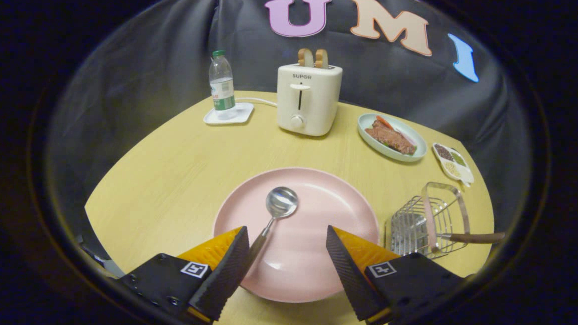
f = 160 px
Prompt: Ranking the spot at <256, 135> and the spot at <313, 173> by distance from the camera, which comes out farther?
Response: The spot at <256, 135>

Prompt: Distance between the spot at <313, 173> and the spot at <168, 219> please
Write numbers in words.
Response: Twenty-six centimetres

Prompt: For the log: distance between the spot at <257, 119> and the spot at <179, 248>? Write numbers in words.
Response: Thirty-nine centimetres

